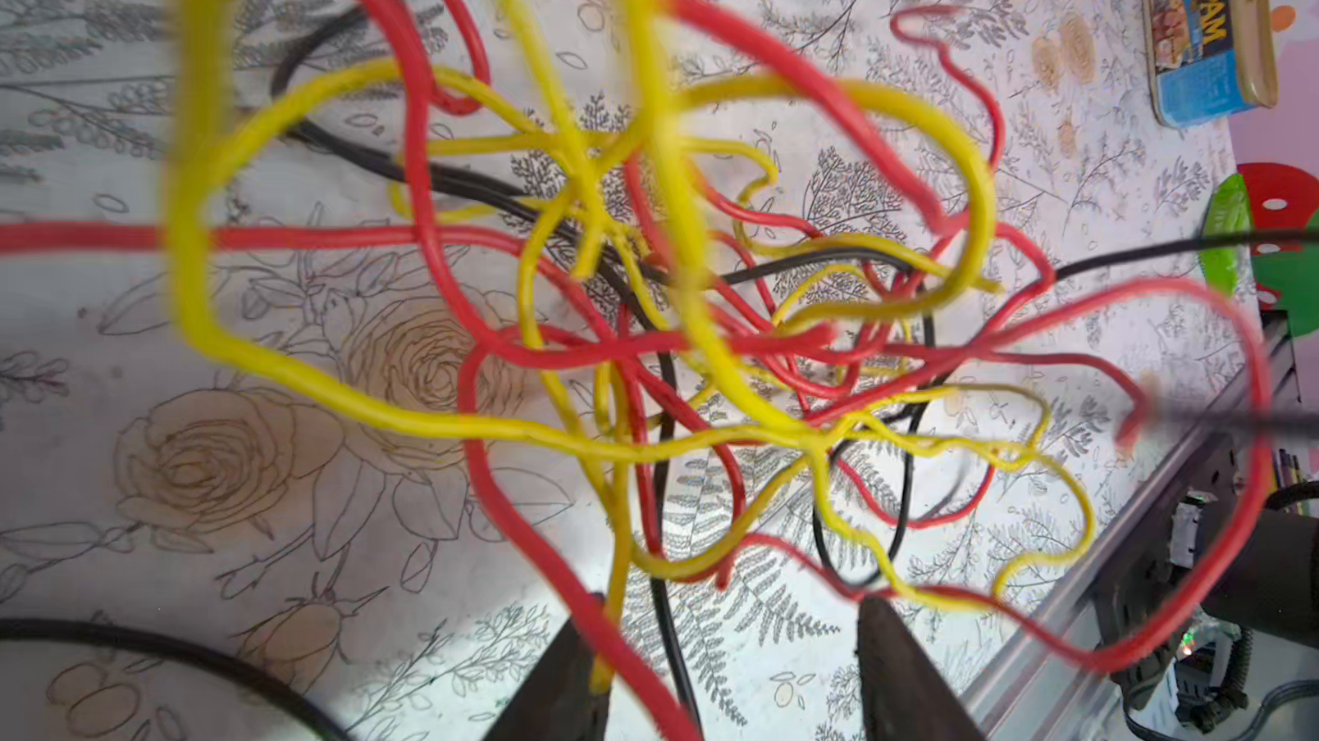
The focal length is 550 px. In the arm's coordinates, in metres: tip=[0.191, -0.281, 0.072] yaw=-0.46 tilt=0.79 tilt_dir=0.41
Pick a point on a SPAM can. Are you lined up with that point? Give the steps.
SPAM can: pixel (1210, 26)
Going straight down, the gripper lands at: (731, 627)
Offset right in the picture ~ 0.367 m
Offset up in the picture ~ 0.240 m
Picture right, in the arm's axes = (cos(yaw), sin(yaw)) = (cos(-0.46), sin(-0.46)) = (0.896, -0.444)
Picture up, in the arm's axes = (-sin(yaw), cos(yaw)) = (0.444, 0.896)
Move = offset right * picture right + offset up * picture up = 0.367 * (0.896, -0.444) + 0.240 * (0.444, 0.896) = (0.435, 0.052) m
Goal = tip + move = (0.191, -0.281) + (0.435, 0.052) = (0.626, -0.229) m
Distance to move = sqrt(0.435**2 + 0.052**2) = 0.438 m
Lined up (within 0.02 m)? 0.438 >= 0.02, so no
